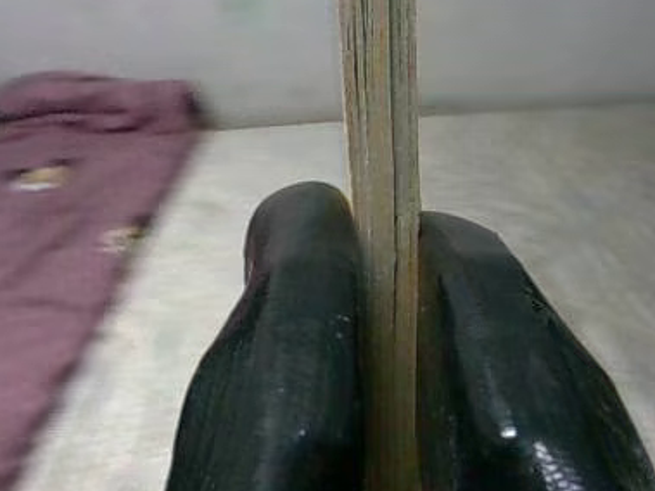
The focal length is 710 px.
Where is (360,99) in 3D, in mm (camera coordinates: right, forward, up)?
(4, 84, 18)

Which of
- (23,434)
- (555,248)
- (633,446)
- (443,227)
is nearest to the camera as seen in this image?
(633,446)

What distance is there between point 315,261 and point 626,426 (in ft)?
0.111

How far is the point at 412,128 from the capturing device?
85 mm

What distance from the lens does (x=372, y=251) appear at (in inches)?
3.36

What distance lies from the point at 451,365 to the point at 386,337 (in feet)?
0.058

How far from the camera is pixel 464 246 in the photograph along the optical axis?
8.0 centimetres

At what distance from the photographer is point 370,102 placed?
8.3 cm

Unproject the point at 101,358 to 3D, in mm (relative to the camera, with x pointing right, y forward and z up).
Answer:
(-262, 821, -130)

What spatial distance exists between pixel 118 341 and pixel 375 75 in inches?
32.18

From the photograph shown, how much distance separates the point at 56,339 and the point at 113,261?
16.3 centimetres

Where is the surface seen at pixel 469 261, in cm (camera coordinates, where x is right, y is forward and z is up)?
(1.6, 7.7, -0.2)

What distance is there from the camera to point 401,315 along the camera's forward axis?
8.6 centimetres

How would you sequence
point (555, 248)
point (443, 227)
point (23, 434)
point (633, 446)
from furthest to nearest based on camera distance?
point (555, 248) > point (23, 434) > point (443, 227) > point (633, 446)

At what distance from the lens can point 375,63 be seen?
8.3 cm

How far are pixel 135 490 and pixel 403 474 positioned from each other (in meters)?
0.626

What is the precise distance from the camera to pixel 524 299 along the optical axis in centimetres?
7.2

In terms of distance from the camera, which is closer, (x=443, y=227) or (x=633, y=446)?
(x=633, y=446)

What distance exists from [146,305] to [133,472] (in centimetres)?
27.8

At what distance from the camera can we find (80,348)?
0.827 m

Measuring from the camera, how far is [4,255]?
39.12 inches

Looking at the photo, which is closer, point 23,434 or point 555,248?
point 23,434

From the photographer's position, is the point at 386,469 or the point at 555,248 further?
the point at 555,248
